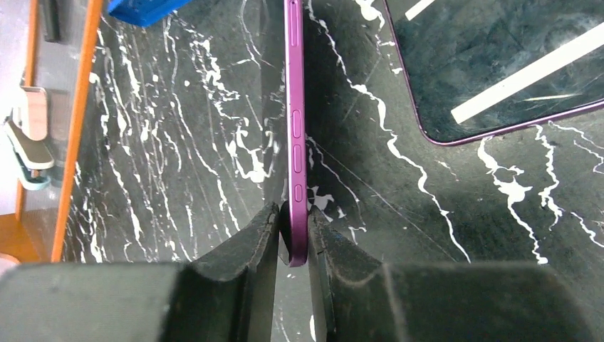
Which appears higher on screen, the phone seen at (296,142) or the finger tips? The phone seen at (296,142) is higher in the picture.
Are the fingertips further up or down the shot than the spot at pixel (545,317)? The fingertips are further up in the shot.
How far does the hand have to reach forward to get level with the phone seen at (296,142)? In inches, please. I'd say 0.3 inches.
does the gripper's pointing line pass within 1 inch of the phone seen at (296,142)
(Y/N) N.
